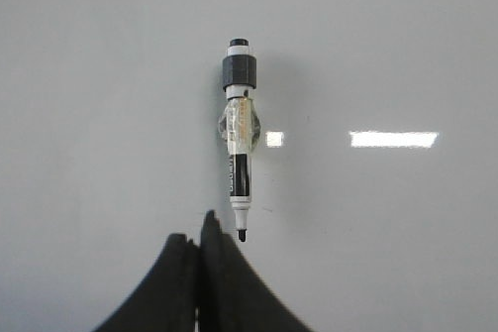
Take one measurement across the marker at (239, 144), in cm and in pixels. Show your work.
True size ≈ 13.8 cm
Endpoints: (239, 39), (239, 238)
Size in pixels = 238 − 39 = 199 px
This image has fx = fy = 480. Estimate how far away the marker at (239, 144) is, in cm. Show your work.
Distance from the camera = focal length × true size ÷ size in pixels = 480 × 13.8 ÷ 199 = 33.3 cm
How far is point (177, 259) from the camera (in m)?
0.109
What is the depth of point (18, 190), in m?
0.369
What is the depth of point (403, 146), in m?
0.348
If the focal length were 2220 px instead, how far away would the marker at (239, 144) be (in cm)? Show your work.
Distance from the camera = focal length × true size ÷ size in pixels = 2220 × 13.8 ÷ 199 = 153.9 cm
